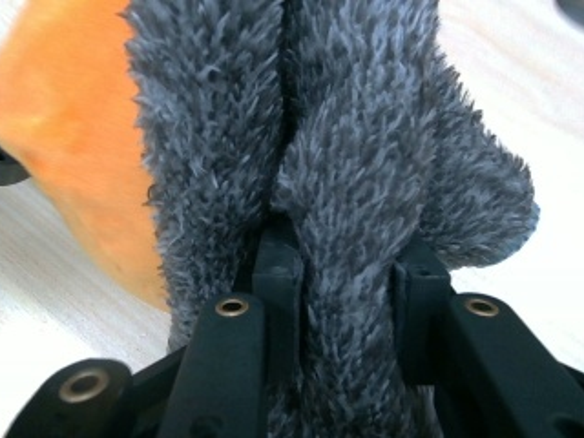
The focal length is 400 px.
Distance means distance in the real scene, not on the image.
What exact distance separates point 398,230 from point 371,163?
1.4cm

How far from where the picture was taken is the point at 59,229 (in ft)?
0.61

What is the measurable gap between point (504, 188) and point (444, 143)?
0.02 m

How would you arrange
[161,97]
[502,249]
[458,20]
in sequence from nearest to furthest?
[161,97]
[502,249]
[458,20]

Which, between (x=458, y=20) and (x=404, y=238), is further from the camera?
(x=458, y=20)

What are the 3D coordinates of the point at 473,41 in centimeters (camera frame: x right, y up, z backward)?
(11.1, 10.9, -23.9)

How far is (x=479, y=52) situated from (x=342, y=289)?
0.732 ft

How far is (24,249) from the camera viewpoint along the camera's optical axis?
0.601ft

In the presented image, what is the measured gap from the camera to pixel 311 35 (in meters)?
0.07

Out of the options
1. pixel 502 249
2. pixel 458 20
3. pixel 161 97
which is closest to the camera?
pixel 161 97

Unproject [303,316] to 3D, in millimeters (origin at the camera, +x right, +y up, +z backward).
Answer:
(2, -19, -78)

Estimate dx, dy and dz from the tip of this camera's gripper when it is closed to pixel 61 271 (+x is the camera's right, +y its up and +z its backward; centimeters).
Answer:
(-11.6, -1.7, -6.9)

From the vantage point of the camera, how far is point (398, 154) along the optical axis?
0.240 feet

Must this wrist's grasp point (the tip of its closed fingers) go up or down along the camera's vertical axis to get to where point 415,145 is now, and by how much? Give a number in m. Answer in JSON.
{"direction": "up", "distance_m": 0.020}

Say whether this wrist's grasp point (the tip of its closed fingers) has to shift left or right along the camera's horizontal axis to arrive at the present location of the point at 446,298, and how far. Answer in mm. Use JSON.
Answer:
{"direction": "right", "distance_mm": 17}

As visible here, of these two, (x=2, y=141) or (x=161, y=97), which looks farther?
(x=2, y=141)

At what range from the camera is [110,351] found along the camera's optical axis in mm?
169

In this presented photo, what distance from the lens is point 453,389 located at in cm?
6.7

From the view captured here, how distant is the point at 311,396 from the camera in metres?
0.08

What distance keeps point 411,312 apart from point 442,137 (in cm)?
4.2

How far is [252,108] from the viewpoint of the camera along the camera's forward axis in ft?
0.25

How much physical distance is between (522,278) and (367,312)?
15.0 centimetres

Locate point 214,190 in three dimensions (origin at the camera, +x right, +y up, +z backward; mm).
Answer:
(-16, 6, -81)

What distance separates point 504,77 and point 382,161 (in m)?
0.20

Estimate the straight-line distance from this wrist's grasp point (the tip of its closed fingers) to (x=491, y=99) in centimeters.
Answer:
17.0

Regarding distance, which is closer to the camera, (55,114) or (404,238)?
(404,238)

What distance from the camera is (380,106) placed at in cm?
7.1
